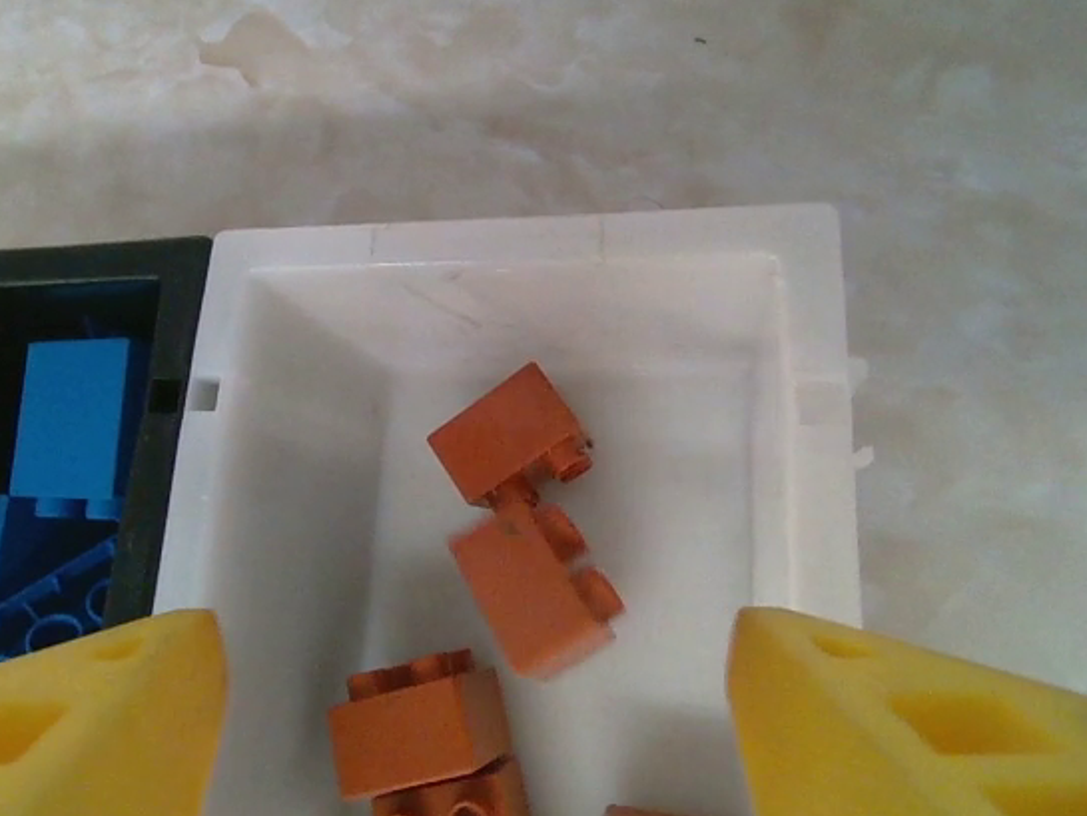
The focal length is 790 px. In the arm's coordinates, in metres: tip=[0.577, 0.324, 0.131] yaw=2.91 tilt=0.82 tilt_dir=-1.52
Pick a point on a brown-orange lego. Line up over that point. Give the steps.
Brown-orange lego: pixel (545, 611)
Where the gripper would land: (581, 635)
Error right in the picture ~ -0.007 m
Error up in the picture ~ 0.004 m
Picture right, in the arm's axes = (cos(yaw), sin(yaw)) = (cos(2.91), sin(2.91)) = (-0.973, 0.230)
Picture up, in the arm's axes = (-sin(yaw), cos(yaw)) = (-0.230, -0.973)
Move = error right * picture right + error up * picture up = -0.007 * (-0.973, 0.230) + 0.004 * (-0.230, -0.973) = (0.006, -0.006) m
Goal = tip + move = (0.577, 0.324) + (0.006, -0.006) = (0.583, 0.318) m
Length of the move = sqrt(0.006**2 + (-0.006)**2) = 0.008 m
Lined up already (within 0.02 m)? 0.008 < 0.02, so yes
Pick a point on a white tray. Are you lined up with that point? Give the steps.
White tray: pixel (687, 328)
Where the gripper would land: (581, 635)
Error right in the picture ~ 0.028 m
Error up in the picture ~ 0.061 m
Picture right, in the arm's axes = (cos(yaw), sin(yaw)) = (cos(2.91), sin(2.91)) = (-0.973, 0.230)
Picture up, in the arm's axes = (-sin(yaw), cos(yaw)) = (-0.230, -0.973)
Move = error right * picture right + error up * picture up = 0.028 * (-0.973, 0.230) + 0.061 * (-0.230, -0.973) = (-0.041, -0.053) m
Goal = tip + move = (0.577, 0.324) + (-0.041, -0.053) = (0.536, 0.271) m
Length of the move = sqrt((-0.041)**2 + (-0.053)**2) = 0.067 m
Lined up (within 0.02 m)? 0.067 >= 0.02, so no
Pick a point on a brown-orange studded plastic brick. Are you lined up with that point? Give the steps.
Brown-orange studded plastic brick: pixel (519, 433)
Where the gripper would land: (581, 635)
Error right in the picture ~ -0.012 m
Error up in the picture ~ 0.043 m
Picture right, in the arm's axes = (cos(yaw), sin(yaw)) = (cos(2.91), sin(2.91)) = (-0.973, 0.230)
Picture up, in the arm's axes = (-sin(yaw), cos(yaw)) = (-0.230, -0.973)
Move = error right * picture right + error up * picture up = -0.012 * (-0.973, 0.230) + 0.043 * (-0.230, -0.973) = (0.002, -0.045) m
Goal = tip + move = (0.577, 0.324) + (0.002, -0.045) = (0.579, 0.279) m
Length of the move = sqrt(0.002**2 + (-0.045)**2) = 0.045 m
Lined up (within 0.02 m)? 0.045 >= 0.02, so no
